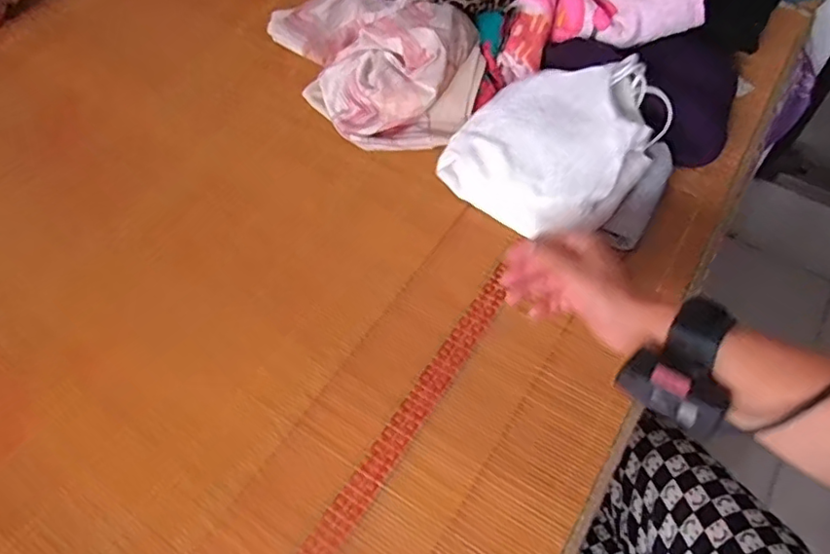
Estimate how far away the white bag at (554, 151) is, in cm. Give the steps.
Opposite edges: (436, 168), (672, 168)
Physical span ~ 25.7 cm
Apparent span = 672 - 436 = 236 px
Focal length ~ 590 px
Distance = focal length * physical span / apparent span = 590 * 25.7 / 236 = 64.2 cm
